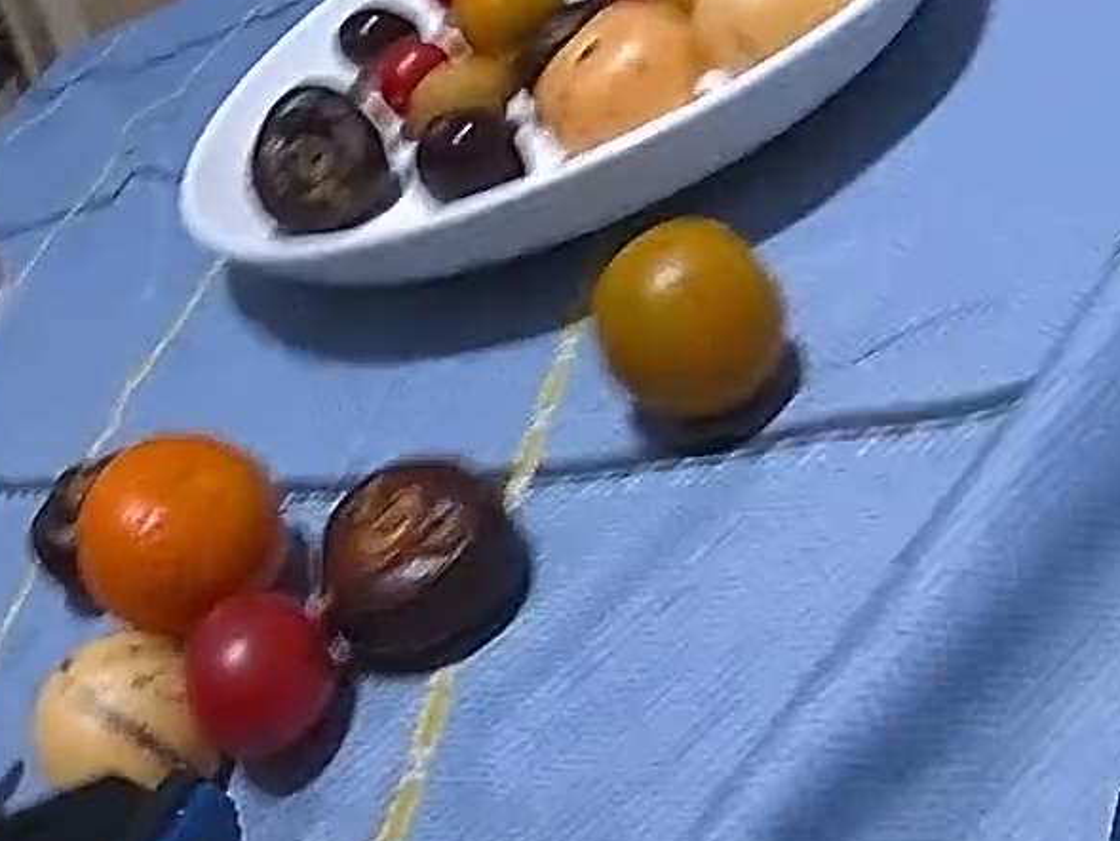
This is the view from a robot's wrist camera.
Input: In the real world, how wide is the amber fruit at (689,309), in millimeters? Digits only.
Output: 34
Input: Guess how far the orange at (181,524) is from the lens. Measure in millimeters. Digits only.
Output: 217
